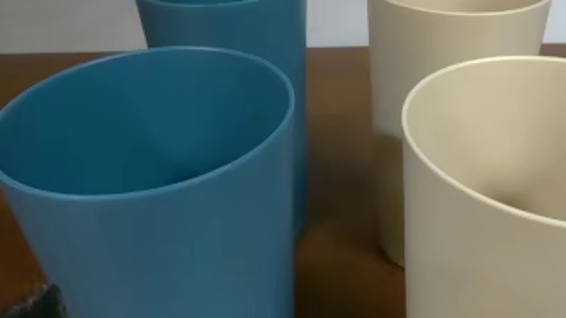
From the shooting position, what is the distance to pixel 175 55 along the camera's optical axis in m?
0.199

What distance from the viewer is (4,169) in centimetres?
15.5

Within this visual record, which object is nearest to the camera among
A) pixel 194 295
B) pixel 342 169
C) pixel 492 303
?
pixel 492 303

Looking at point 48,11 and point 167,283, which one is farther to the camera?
point 48,11

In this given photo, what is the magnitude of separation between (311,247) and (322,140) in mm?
128

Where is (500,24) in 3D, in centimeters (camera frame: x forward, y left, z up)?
(21.7, -9.0, 5.6)

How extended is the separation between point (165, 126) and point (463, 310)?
12.6cm

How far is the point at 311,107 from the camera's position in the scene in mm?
506

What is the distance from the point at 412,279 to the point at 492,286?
0.042 metres

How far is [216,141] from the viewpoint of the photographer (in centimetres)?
21.3

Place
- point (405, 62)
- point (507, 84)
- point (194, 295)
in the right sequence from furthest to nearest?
1. point (405, 62)
2. point (507, 84)
3. point (194, 295)

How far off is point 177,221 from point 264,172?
2.6cm

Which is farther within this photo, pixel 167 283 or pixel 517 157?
pixel 517 157

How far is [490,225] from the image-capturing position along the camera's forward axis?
0.120 metres

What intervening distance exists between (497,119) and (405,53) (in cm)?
6.3

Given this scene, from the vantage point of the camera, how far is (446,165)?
0.627ft

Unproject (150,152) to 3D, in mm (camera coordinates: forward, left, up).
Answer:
(218, 50, 3)

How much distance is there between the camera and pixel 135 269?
0.484 ft

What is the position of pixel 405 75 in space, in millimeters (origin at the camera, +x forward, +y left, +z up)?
(247, -56, 38)

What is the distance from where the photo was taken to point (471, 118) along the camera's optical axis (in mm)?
188

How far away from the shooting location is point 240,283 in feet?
0.536

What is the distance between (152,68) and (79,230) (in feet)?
0.259

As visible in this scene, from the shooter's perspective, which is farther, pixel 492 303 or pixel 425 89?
pixel 425 89
